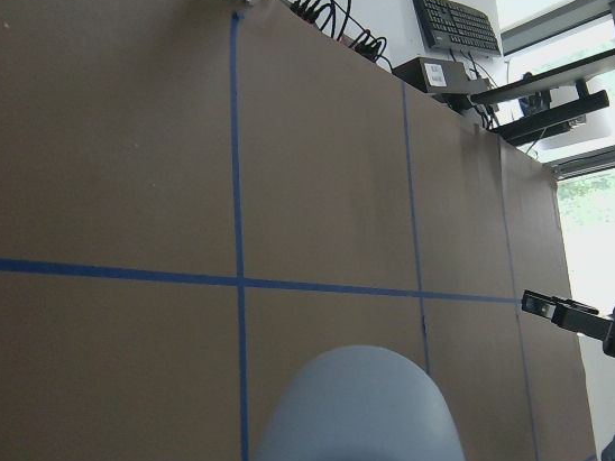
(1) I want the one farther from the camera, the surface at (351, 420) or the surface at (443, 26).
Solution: the surface at (443, 26)
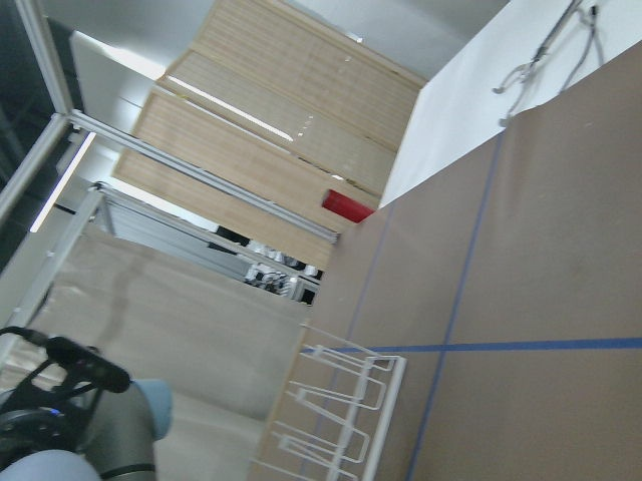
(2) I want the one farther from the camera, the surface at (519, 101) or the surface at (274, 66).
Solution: the surface at (274, 66)
